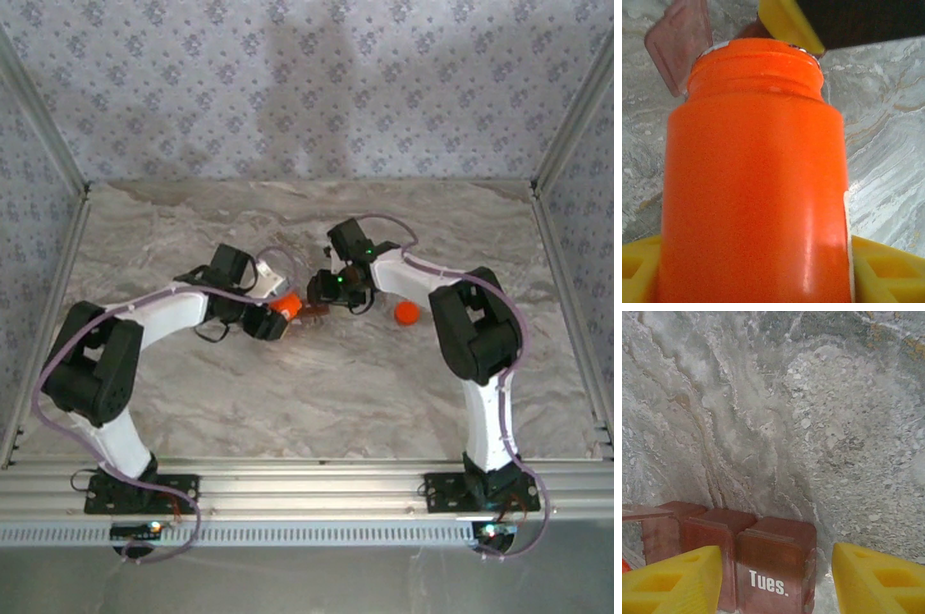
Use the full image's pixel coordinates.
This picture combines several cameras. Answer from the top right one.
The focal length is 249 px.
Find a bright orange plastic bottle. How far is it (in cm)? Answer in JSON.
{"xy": [753, 176], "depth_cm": 5.7}
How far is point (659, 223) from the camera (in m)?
0.12
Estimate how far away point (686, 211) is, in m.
0.06
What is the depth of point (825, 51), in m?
0.09
